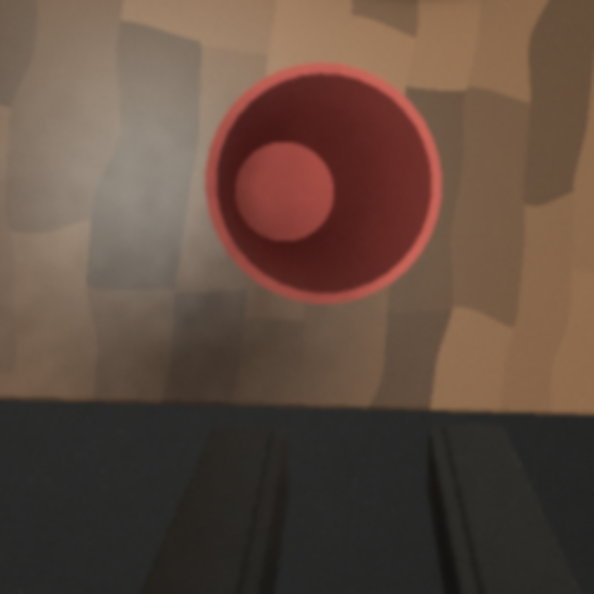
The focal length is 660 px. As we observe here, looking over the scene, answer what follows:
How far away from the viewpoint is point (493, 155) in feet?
1.013

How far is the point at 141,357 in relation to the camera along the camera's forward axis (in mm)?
299

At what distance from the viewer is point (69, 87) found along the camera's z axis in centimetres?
28.0

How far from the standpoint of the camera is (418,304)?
0.314 m

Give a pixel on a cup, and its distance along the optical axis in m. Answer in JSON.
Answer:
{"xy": [323, 182], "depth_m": 0.295}

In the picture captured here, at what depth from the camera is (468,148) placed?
0.307 meters
